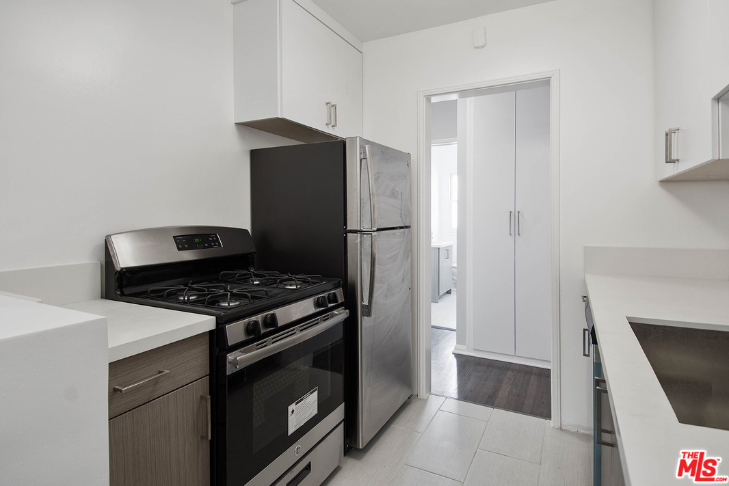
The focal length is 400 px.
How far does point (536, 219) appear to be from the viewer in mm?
3200

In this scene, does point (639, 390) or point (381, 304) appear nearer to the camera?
point (639, 390)

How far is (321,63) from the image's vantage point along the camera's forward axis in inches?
91.4

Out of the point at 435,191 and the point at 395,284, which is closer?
the point at 395,284

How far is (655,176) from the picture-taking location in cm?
210

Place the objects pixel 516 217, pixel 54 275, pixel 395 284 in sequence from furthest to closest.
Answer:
pixel 516 217, pixel 395 284, pixel 54 275

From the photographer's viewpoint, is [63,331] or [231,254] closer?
[63,331]

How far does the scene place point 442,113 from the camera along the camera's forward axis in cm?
500

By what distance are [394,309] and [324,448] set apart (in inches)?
33.7

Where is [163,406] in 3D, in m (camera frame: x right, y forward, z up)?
(-0.56, 1.12, -0.46)

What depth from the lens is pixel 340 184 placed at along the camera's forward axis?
1.98 meters

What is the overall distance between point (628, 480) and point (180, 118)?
77.3 inches

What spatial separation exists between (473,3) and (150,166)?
77.5 inches

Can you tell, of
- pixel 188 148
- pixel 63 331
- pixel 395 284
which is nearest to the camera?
pixel 63 331

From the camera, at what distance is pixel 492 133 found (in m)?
3.33

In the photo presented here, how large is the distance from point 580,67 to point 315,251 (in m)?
1.79

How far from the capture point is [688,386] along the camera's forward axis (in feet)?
3.99

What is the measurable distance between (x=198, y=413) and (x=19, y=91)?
3.87ft

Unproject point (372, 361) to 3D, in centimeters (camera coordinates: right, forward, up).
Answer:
(4, 211, -62)

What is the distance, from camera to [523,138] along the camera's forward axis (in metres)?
3.22

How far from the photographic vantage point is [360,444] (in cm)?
200

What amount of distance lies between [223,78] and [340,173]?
2.56ft

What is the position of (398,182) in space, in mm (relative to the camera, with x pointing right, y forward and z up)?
(200, 2372, 359)
